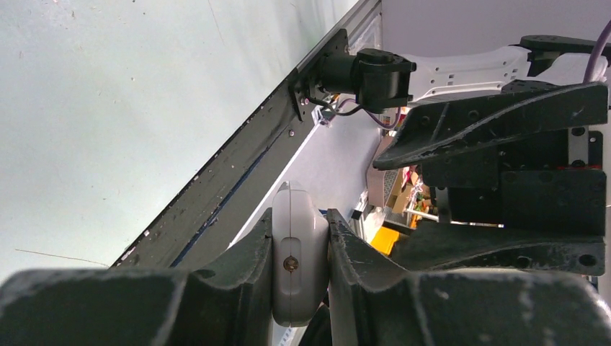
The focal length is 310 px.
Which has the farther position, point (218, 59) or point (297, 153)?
point (297, 153)

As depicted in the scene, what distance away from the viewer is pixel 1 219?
0.207m

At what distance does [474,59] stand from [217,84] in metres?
0.380

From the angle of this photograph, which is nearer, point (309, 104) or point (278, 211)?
point (278, 211)

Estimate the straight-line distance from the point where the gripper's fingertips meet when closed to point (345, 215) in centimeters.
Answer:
69.1

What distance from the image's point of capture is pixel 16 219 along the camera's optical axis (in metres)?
0.214

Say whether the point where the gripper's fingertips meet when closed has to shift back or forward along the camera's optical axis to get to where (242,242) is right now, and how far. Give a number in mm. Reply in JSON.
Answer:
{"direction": "back", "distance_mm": 49}

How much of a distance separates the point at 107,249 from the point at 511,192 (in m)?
0.326

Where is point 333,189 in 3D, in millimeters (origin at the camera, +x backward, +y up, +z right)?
(-710, -36, 58)

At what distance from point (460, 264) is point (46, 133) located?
28.7cm

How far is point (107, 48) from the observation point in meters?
0.240

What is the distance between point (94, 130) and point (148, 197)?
8.2 centimetres

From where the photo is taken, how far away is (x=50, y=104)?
8.51 inches

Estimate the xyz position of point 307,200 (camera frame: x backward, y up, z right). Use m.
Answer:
(-0.109, -0.010, 0.000)

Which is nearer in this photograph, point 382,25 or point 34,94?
point 34,94

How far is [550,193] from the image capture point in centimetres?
18.6

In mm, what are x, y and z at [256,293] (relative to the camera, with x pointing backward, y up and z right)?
(-72, -28, -12)

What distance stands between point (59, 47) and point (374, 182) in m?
0.800

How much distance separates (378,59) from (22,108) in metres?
0.400

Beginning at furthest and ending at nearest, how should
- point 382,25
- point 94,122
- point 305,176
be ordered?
point 382,25
point 305,176
point 94,122

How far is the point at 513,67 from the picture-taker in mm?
463

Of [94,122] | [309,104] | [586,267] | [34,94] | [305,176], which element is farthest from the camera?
[305,176]

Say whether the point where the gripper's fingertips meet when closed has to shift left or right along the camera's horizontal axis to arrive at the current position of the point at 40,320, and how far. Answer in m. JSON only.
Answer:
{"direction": "left", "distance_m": 0.025}

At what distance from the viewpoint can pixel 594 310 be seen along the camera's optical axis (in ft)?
0.103

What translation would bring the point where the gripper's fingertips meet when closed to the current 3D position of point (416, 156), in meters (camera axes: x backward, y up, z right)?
(-0.016, 0.028, 0.059)

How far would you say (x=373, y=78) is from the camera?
17.75 inches

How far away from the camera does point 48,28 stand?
0.675 feet
